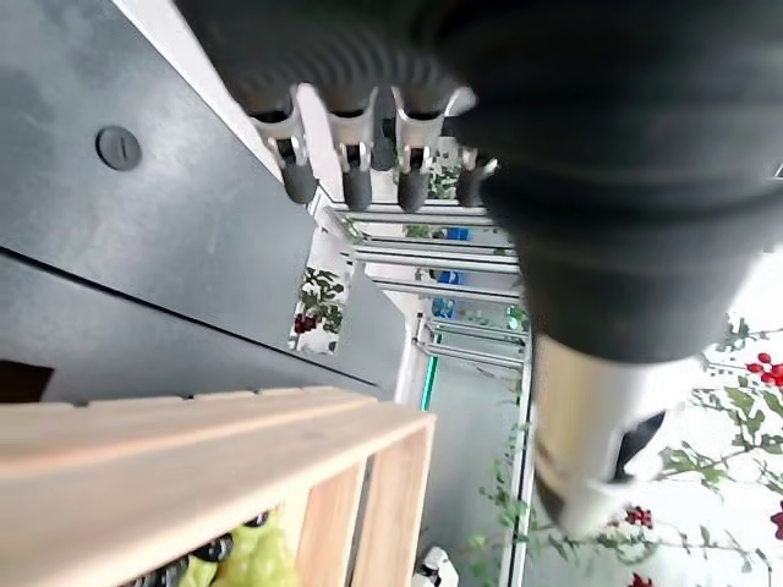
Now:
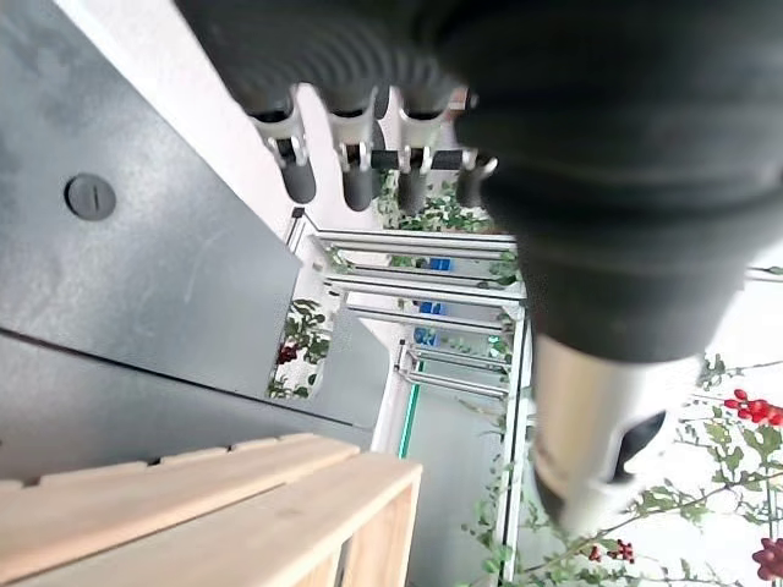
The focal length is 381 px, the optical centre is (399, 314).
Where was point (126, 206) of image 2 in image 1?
[151, 158]
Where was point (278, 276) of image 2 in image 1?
[295, 236]
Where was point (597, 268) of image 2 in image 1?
on the gripper
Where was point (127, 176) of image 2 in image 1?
[150, 129]
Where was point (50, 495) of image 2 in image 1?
[98, 414]
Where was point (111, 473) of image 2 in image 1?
[152, 403]
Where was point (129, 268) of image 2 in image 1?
[157, 217]
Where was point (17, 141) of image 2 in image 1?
[51, 92]
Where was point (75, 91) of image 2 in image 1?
[99, 46]
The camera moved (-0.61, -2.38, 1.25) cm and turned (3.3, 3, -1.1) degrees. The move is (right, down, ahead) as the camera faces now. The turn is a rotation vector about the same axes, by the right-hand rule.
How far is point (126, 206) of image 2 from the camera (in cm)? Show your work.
Match in image 1: (151, 158)
Lens distortion: small
With the camera's turn undone = (151, 158) rotated by (-3.3, -3, 1.1) degrees = (131, 173)
Shift in y = 173 − 206 = -33 px
Pixels from centre = 173 − 314 = -141 px
Depth = (focal length × move down − pixels from centre × move ahead) / shift = (381 × (-2.38) − (-141) × 1.25) / (-33) = (-906.78 − (-176.25)) / (-33) = -730.53 / (-33) = 22.1 cm
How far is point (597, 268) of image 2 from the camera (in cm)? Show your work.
Match in image 1: it moves with the camera, so can't triangulate
Depth ≈ 5.7 cm
